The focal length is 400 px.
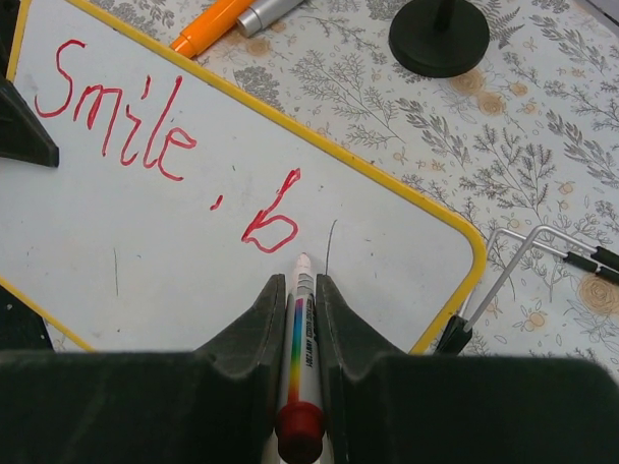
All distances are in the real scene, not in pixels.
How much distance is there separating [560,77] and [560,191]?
0.471 ft

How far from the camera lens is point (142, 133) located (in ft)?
0.743

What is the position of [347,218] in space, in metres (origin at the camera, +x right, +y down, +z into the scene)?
(0.019, -0.007, 0.199)

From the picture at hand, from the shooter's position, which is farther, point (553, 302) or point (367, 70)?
point (367, 70)

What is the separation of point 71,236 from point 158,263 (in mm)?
68

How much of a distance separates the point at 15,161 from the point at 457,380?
0.313m

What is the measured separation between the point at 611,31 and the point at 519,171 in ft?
0.736

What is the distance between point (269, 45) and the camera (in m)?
0.491

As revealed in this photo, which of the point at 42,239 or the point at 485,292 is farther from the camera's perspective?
the point at 485,292

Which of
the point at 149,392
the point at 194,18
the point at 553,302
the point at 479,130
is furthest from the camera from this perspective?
the point at 194,18

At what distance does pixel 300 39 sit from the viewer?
0.491 metres

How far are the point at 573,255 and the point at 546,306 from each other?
5.6 centimetres

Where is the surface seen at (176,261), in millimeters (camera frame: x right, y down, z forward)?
(-78, 17, 235)

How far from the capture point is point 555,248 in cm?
38.1

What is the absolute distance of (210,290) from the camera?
0.757 ft

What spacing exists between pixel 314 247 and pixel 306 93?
30.8 cm

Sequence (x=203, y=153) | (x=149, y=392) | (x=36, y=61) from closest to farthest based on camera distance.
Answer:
(x=149, y=392)
(x=203, y=153)
(x=36, y=61)

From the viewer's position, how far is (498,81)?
17.78 inches

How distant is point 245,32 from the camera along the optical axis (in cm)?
48.6

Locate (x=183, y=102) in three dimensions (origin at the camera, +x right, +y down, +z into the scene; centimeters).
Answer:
(-6.8, -7.0, 21.5)

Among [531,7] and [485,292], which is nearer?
[485,292]

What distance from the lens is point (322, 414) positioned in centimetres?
8.0

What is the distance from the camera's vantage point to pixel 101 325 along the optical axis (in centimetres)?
26.1
